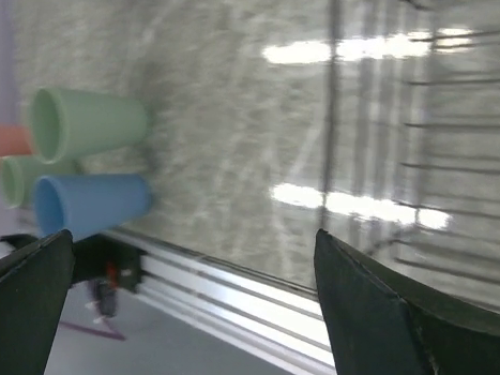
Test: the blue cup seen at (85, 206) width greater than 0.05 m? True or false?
true
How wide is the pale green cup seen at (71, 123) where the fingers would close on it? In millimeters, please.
around 73 mm
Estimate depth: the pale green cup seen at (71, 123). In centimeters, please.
around 44.8 cm
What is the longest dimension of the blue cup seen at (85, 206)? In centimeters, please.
around 14.5 cm
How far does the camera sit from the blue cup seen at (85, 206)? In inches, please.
around 19.2 in
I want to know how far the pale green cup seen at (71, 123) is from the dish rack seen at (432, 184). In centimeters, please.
around 34.9 cm
